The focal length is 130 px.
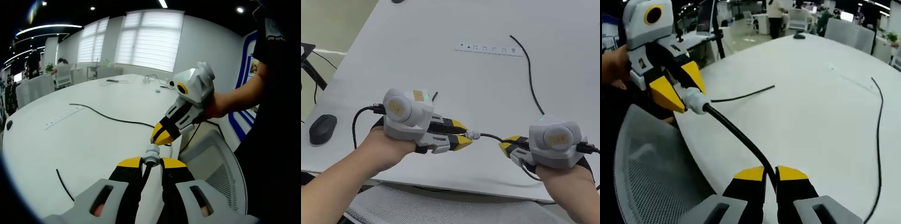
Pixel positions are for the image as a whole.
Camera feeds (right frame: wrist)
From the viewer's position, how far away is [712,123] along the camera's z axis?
335mm

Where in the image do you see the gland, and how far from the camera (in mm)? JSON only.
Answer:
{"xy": [693, 101], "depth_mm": 111}

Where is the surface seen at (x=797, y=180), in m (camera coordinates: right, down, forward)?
(0.031, 0.049, 0.076)

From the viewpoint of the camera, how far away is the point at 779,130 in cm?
29.1

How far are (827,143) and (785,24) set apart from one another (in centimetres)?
396.8

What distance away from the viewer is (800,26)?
2.400 metres

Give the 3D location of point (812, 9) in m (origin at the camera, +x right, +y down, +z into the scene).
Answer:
(1.686, -3.026, 2.469)

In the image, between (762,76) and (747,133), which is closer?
(747,133)

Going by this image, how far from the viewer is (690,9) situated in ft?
11.647

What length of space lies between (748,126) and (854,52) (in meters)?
0.905

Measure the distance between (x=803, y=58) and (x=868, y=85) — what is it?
0.344 metres

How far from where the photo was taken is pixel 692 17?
3834 millimetres

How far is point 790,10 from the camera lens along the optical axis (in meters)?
2.296

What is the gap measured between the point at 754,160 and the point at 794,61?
482 millimetres

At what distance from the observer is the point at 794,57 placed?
0.562 meters

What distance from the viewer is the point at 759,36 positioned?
12.471ft

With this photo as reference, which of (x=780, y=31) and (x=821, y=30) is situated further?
(x=780, y=31)

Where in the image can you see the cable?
[737, 132]

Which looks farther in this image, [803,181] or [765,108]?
[765,108]
